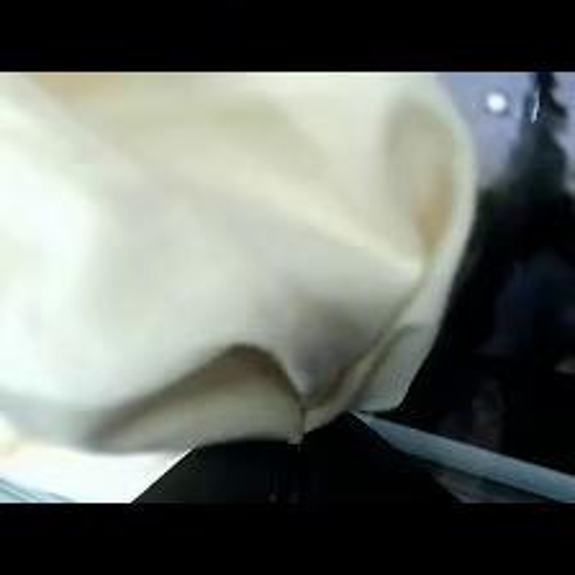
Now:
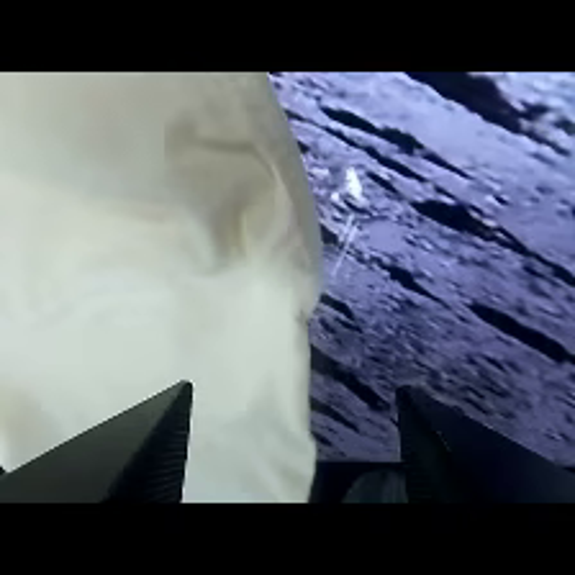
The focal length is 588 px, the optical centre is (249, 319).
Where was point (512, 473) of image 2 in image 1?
on the gripper
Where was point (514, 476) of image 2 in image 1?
on the gripper
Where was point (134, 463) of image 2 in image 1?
on the gripper
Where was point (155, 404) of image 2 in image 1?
on the gripper
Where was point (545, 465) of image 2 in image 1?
on the gripper
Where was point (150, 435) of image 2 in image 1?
on the gripper
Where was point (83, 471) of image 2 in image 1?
on the gripper
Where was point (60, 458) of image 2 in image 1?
on the gripper
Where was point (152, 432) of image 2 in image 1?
on the gripper
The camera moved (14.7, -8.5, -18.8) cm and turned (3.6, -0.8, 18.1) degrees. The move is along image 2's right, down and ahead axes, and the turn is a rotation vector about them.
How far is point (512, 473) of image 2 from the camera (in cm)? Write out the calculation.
In image 1: it moves with the camera, so can't triangulate
Depth ≈ 11.6 cm
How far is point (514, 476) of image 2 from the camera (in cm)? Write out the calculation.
In image 1: it moves with the camera, so can't triangulate
Depth ≈ 11.5 cm
